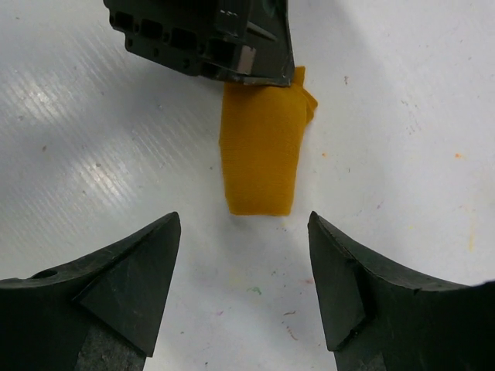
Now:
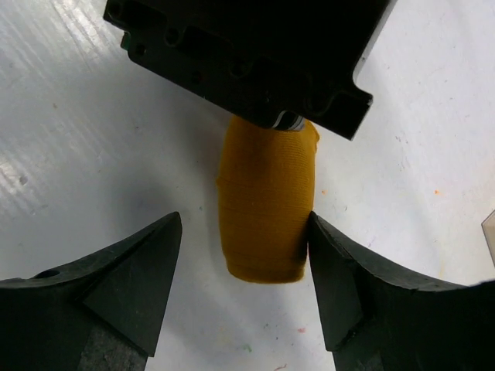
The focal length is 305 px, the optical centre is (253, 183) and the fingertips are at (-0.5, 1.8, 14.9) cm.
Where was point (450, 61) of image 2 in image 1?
[465, 20]
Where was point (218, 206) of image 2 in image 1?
[221, 162]
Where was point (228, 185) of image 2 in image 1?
[225, 142]
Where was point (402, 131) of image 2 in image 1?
[409, 95]
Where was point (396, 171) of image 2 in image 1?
[405, 134]
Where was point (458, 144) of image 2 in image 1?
[483, 105]
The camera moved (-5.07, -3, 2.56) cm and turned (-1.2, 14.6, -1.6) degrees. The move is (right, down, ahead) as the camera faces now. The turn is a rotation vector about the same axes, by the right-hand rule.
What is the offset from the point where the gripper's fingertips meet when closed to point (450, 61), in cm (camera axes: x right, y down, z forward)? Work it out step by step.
Match in image 1: (465, 20)
Lens distortion: small
Corrected for the turn = (465, 20) rotated by (1.2, -14.6, 1.6) degrees = (371, 37)
Parallax in x = 371 - 450 = -79 px
Pixels from centre = 371 - 253 = 118 px
Depth = (focal length * move right - pixels from centre * move ahead) / parallax = (305 * (-5.07) - 118 * 2.56) / (-79) = (-1546.35 - 302.08) / (-79) = -1848.43 / (-79) = 23.4 cm
Right of the camera ≈ 15.3 cm
Down from the camera ≈ -9.5 cm
From the fingertips = (right, down, depth) - fingertips = (15.3, -9.5, 23.4) - (-0.5, 1.8, 14.9) = (15.8, -11.3, 8.5) cm
Between the fingers? no
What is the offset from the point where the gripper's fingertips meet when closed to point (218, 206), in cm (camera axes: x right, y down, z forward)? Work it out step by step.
Match in image 1: (221, 162)
Lens distortion: small
Corrected for the turn = (221, 162) rotated by (1.2, -14.6, 1.6) degrees = (139, 152)
Parallax in x = 139 - 218 = -79 px
Pixels from centre = 139 - 253 = -114 px
Depth = (focal length * move right - pixels from centre * move ahead) / parallax = (305 * (-5.07) - (-114) * 2.56) / (-79) = (-1546.35 - (-291.84)) / (-79) = -1254.51 / (-79) = 15.9 cm
Right of the camera = (x - centre x) * depth / focal length = (218 - 253) * 15.9 / 305 = -1.8 cm
Down from the camera = (y - centre y) * depth / focal length = (206 - 183) * 15.9 / 305 = 1.2 cm
From the fingertips = (right, down, depth) - fingertips = (-1.8, 1.2, 15.9) - (-0.5, 1.8, 14.9) = (-1.3, -0.6, 1.0) cm
Between the fingers? maybe
